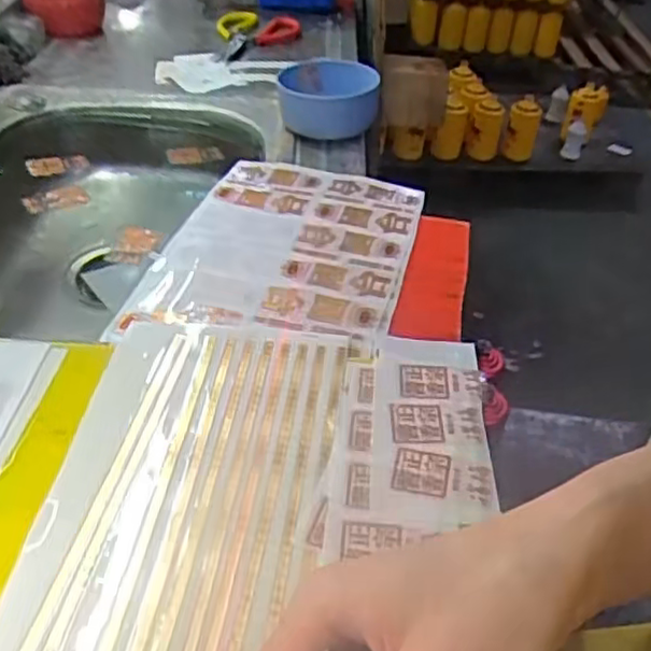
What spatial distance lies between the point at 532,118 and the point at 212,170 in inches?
74.52

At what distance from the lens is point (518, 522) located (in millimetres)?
246

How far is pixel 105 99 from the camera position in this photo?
33.84 inches

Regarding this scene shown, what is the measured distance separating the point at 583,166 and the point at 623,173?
0.14 meters

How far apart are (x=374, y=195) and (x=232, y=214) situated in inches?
5.48

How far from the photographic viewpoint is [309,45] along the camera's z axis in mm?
1107

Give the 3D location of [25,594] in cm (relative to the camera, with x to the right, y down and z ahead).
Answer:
(-14.9, 13.3, 36.1)

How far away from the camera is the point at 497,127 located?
238.1 cm

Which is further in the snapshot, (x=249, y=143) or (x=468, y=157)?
(x=468, y=157)

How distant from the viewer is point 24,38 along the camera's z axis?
89.7 cm

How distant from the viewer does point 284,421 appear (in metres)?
0.45

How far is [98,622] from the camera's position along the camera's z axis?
0.35 metres

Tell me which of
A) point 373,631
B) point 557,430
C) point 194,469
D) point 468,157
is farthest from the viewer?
point 468,157

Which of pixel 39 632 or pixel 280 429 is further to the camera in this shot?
pixel 280 429

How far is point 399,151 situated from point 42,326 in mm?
1704

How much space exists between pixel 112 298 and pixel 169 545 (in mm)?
345

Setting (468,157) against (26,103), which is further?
(468,157)

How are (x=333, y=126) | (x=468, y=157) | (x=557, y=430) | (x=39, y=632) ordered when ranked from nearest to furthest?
(x=39, y=632) → (x=333, y=126) → (x=557, y=430) → (x=468, y=157)

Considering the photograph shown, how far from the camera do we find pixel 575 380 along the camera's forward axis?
170.0cm

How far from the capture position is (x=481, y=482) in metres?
0.41

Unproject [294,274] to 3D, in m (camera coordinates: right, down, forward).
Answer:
(-0.025, -0.040, 0.577)

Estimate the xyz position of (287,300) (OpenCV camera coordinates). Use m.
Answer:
(-0.028, -0.019, 0.549)

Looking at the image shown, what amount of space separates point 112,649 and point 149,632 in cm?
1.8
